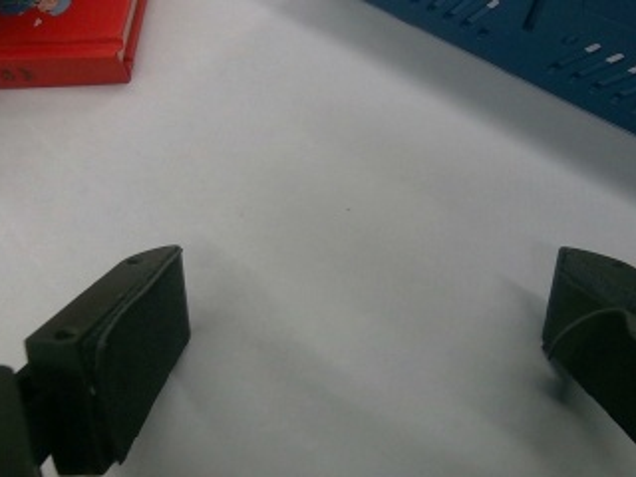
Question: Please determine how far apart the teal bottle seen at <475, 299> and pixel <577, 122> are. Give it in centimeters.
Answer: Not in this picture.

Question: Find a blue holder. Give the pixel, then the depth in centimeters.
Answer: <621, 68>, 11.6 cm

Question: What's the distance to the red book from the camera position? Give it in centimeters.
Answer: 13.3

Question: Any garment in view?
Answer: No.

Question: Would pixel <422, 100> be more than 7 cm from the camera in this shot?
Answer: Yes.

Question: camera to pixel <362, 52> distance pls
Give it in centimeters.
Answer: 14.6

